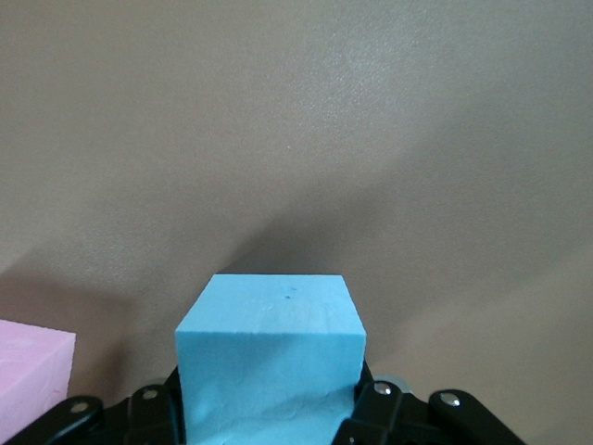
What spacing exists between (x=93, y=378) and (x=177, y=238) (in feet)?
0.276

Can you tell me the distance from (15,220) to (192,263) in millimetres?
82

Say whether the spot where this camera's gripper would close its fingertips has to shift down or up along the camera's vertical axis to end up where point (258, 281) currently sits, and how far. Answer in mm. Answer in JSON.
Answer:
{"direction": "up", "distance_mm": 34}

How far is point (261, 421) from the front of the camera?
4.75 inches

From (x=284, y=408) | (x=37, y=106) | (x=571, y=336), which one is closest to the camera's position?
(x=284, y=408)

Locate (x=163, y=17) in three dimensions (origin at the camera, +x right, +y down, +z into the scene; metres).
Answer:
(-0.057, -0.087, 0.150)

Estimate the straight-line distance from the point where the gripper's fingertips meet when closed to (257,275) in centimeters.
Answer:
3.7

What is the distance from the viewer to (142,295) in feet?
0.558

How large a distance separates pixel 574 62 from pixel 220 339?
0.622ft

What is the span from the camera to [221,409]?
119 mm

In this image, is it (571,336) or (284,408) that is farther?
(571,336)

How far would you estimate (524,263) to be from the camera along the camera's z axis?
0.573 feet

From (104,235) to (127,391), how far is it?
80mm

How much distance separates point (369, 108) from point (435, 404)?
119 mm

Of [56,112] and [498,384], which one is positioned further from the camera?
[498,384]

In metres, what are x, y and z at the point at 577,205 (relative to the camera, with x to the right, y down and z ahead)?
(0.134, -0.009, 0.170)

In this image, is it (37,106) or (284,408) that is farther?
(37,106)

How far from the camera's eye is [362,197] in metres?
0.166

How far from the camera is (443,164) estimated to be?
0.165 metres

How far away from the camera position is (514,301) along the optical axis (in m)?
0.178

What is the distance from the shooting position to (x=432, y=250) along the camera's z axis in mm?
172

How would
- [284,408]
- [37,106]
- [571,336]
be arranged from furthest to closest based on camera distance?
[571,336]
[37,106]
[284,408]

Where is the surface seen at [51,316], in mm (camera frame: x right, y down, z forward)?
(-118, 44, 170)

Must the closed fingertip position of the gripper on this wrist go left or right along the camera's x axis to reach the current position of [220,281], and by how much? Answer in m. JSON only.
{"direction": "left", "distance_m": 0.023}

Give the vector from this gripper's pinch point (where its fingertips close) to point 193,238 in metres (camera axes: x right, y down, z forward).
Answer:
(-0.038, -0.053, 0.003)

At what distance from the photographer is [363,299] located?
17.5 cm
